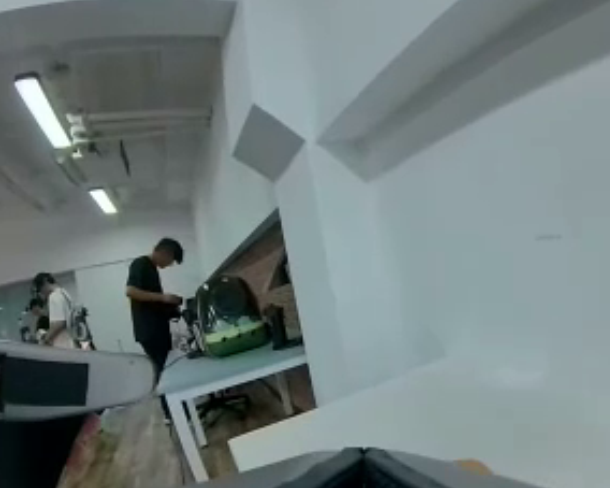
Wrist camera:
Prompt: Compare the depth of the surface at (336, 175) and the surface at (91, 162). Which is farther?
Response: the surface at (91, 162)

Prompt: Guess how far the surface at (239, 241) is from the lens.
Response: about 2.537 metres

Prompt: How much distance separates the camera from the surface at (104, 149)?
Response: about 3.463 metres

